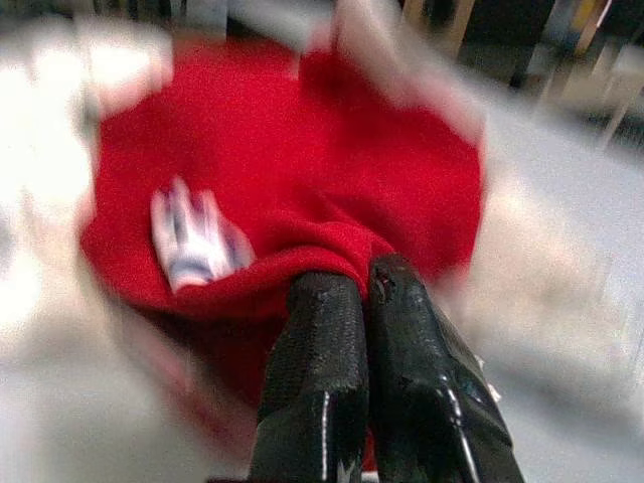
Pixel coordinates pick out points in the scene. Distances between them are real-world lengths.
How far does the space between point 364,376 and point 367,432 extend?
0.036ft

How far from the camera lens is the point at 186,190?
213 mm

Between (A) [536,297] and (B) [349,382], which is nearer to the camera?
(B) [349,382]

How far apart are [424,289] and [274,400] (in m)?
0.034

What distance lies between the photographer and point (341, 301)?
0.071m

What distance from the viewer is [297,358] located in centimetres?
6.1

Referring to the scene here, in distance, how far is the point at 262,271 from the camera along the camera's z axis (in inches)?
3.47

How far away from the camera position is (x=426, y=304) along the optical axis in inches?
2.78

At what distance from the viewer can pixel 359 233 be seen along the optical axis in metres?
0.092

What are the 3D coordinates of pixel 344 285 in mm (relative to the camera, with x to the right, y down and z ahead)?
(4, 8, 75)

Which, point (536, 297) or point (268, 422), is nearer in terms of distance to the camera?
point (268, 422)

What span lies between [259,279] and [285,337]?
25 millimetres

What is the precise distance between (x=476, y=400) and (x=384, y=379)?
0.53 inches

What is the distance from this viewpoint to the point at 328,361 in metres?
0.060

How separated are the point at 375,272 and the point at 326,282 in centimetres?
1.1

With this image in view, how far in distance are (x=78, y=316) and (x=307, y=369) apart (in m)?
0.200

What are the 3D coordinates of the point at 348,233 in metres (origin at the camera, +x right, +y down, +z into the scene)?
(0.006, -0.002, 0.089)

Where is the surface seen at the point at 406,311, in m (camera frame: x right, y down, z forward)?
(0.014, 0.012, 0.069)

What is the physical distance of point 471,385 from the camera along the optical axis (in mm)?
60

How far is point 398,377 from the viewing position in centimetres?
6.0
